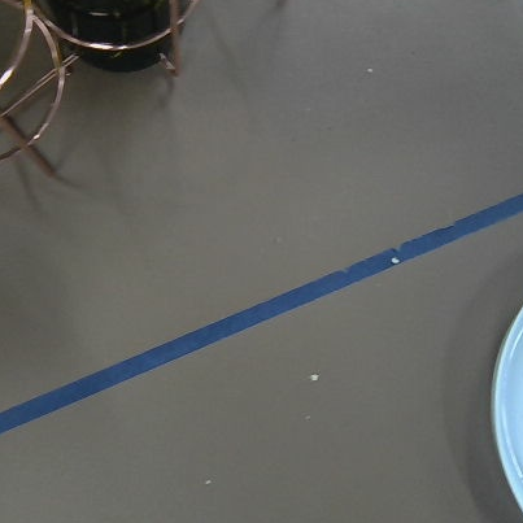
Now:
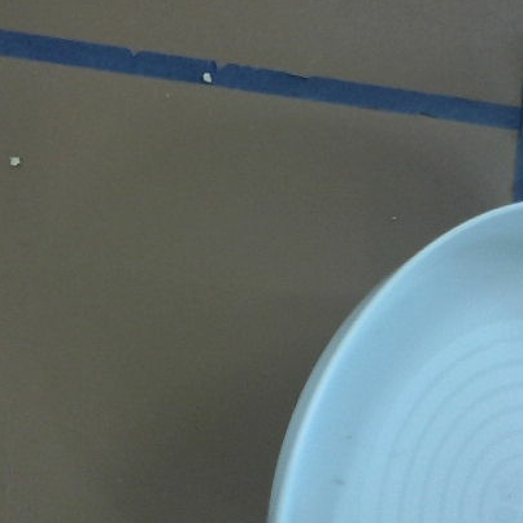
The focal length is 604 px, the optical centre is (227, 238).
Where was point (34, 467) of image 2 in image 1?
out of view
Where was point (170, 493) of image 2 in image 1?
out of view
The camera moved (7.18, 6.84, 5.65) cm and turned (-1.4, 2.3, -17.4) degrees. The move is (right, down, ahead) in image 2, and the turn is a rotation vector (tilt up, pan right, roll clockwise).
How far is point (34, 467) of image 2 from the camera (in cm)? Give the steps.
Match in image 1: out of view, so can't triangulate
Depth ≈ 23.2 cm
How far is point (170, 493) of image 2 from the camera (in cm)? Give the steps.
Match in image 1: out of view, so can't triangulate
Depth ≈ 24.2 cm
